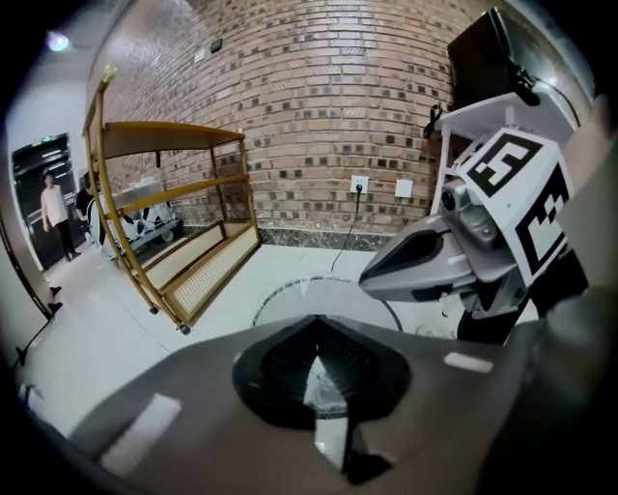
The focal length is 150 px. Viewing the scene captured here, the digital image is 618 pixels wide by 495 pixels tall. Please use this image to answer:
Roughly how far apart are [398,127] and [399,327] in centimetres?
81.8

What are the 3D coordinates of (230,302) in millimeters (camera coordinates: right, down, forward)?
(-339, 235, 533)

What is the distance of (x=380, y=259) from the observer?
0.15 metres

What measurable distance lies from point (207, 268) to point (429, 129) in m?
1.13

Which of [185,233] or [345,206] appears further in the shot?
[185,233]

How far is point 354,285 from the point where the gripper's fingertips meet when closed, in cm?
17.4

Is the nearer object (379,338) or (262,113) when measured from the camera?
(379,338)

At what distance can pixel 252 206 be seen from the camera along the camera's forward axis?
819mm

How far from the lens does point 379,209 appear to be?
0.74 metres

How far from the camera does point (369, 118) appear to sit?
0.53m

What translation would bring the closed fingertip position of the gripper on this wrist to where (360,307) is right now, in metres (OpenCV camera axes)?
(0.082, 0.064, 0.144)

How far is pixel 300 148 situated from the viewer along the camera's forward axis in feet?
2.16

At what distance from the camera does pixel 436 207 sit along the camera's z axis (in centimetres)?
54.7

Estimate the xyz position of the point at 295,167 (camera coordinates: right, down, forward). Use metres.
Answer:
(-0.087, -0.408, 0.711)

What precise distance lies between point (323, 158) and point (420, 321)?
0.83 metres

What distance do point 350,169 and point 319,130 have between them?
0.25 meters

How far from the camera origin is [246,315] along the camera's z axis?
485 millimetres

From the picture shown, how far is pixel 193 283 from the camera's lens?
428 mm

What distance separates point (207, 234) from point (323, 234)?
71.2 centimetres

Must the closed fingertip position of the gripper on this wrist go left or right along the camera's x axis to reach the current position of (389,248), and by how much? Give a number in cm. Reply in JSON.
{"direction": "right", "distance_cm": 8.0}

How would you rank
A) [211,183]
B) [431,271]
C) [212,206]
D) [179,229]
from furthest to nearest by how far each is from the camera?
[179,229] → [212,206] → [211,183] → [431,271]

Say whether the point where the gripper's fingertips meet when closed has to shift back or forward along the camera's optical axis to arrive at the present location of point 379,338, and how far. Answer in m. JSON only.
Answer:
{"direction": "back", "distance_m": 0.044}

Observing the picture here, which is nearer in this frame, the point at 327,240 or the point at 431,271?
the point at 431,271

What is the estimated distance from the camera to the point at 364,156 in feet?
2.06

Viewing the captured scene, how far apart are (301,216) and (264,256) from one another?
32.6 centimetres

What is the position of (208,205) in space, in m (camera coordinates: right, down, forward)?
(-0.758, -0.289, 0.908)

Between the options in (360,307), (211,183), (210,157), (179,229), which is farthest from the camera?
(179,229)
